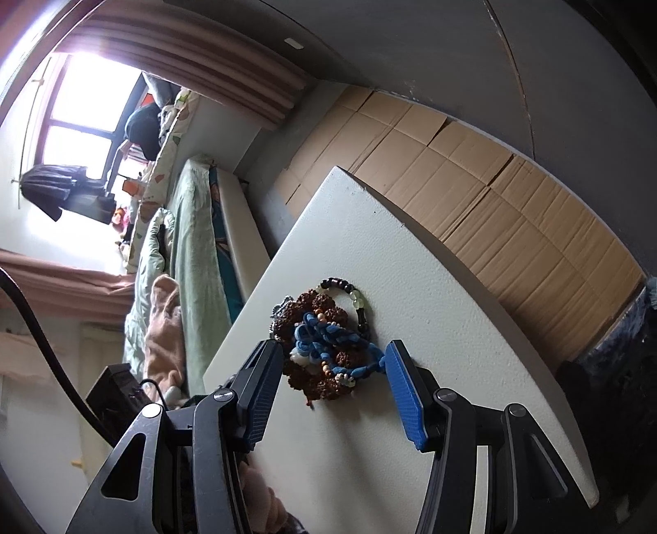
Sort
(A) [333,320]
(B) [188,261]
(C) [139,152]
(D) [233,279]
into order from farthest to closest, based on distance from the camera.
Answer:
(C) [139,152], (D) [233,279], (B) [188,261], (A) [333,320]

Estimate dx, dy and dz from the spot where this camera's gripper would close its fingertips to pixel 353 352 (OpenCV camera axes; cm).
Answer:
(1.3, 1.1, 3.9)

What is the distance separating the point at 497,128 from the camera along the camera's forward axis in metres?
0.44

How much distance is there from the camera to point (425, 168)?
64.4cm

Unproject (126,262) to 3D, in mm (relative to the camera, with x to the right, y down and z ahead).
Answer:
(-1680, -169, 1565)

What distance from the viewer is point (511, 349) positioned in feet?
0.36

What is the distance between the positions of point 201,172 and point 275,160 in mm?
428

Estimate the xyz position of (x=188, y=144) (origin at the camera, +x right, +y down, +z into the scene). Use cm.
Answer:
(-88.9, -86.1, 121.3)

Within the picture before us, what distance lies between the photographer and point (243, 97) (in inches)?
41.16

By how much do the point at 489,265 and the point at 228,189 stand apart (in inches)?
48.35

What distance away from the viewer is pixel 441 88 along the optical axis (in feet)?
1.55

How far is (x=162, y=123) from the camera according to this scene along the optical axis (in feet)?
3.85

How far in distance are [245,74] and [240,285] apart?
3.836 ft

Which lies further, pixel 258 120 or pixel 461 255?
pixel 258 120

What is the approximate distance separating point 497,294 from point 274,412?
0.49 meters

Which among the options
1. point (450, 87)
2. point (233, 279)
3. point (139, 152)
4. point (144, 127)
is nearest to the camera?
point (450, 87)

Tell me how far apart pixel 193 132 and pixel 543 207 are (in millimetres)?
1703

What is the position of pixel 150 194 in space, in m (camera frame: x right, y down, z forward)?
(-1.221, -0.599, 1.300)

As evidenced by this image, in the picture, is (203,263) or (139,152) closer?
(203,263)

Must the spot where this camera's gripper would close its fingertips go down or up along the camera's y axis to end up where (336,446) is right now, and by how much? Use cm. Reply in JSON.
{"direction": "down", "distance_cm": 10.3}

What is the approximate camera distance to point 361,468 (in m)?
0.16

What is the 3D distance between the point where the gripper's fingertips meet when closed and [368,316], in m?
0.06

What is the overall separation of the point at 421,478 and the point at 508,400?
0.270ft

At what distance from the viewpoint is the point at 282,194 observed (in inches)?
46.12

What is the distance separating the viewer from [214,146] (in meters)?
1.31

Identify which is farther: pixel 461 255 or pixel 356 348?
pixel 461 255

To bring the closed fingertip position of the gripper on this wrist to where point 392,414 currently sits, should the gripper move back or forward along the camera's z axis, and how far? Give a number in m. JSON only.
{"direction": "forward", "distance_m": 0.028}
